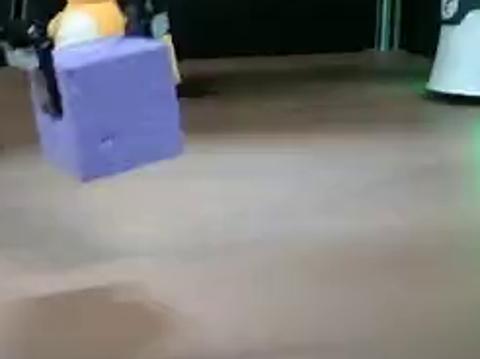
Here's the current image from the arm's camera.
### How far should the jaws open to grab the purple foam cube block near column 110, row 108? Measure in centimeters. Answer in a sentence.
Width-wise, the purple foam cube block near column 110, row 108 comes in at 6.8cm.

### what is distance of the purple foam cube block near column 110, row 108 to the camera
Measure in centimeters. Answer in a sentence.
From where the picture was taken, the purple foam cube block near column 110, row 108 is about 34.1cm away.

